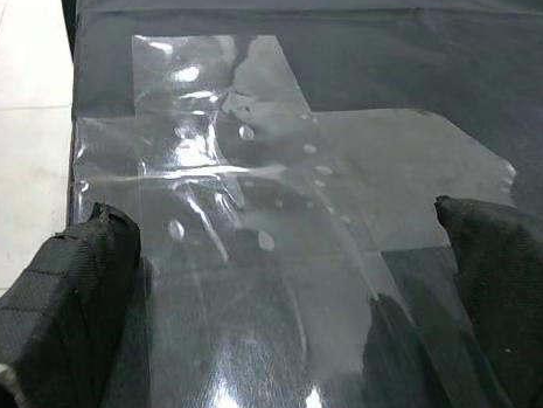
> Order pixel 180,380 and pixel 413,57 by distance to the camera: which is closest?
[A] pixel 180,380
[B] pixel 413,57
A
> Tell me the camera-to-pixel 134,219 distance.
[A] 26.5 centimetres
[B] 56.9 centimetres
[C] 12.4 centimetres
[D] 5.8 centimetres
C
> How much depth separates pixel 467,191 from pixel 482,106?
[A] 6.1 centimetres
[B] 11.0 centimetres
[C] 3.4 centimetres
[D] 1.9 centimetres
C
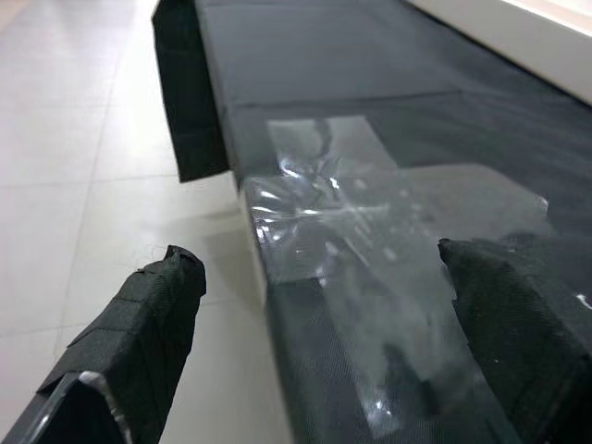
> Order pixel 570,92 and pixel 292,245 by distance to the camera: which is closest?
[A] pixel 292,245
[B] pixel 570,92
A
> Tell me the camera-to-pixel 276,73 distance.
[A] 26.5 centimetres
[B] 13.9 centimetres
A
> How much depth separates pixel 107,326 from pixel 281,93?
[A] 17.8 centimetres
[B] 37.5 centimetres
A
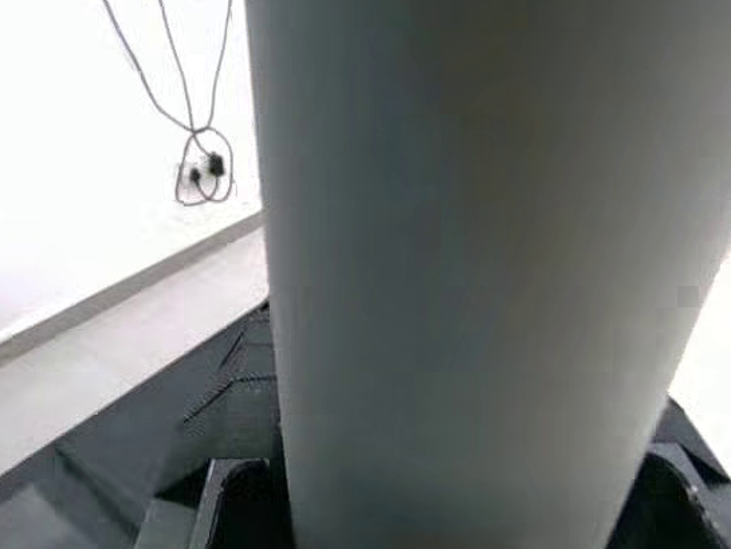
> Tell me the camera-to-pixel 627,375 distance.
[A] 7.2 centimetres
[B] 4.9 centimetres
B
